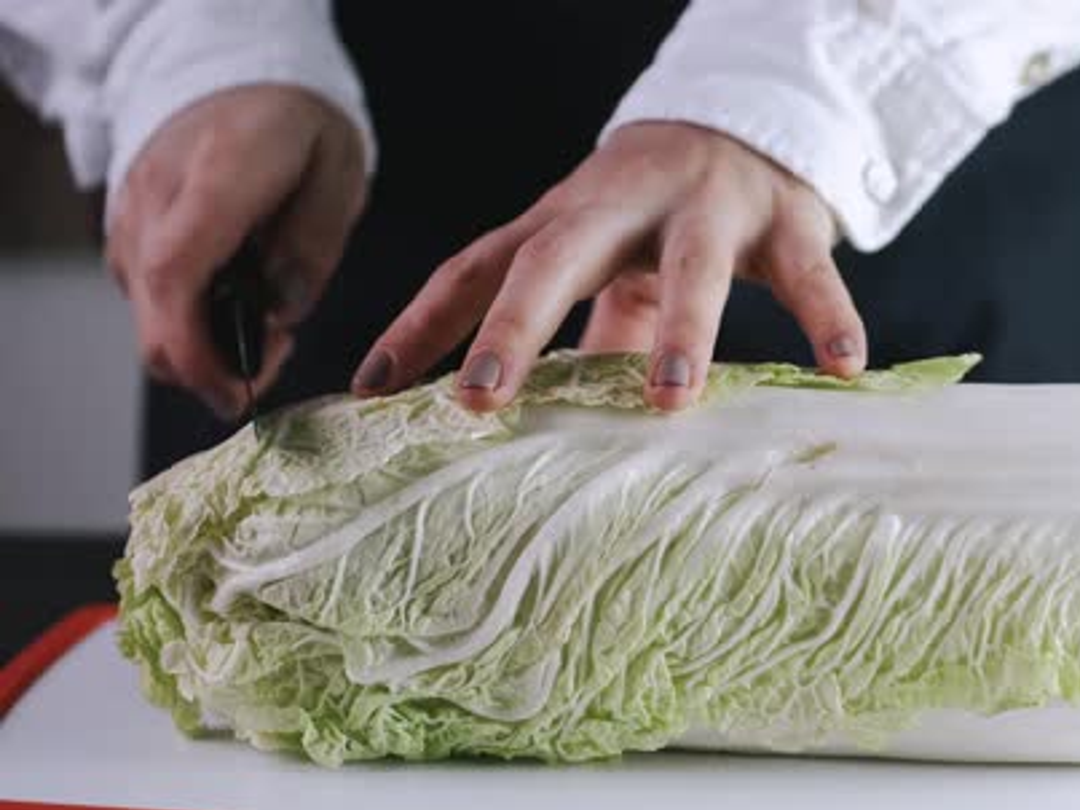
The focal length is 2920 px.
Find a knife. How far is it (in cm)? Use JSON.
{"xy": [242, 315], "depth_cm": 84.5}
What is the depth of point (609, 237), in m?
0.756
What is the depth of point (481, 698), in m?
0.725
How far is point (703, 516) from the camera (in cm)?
72.0
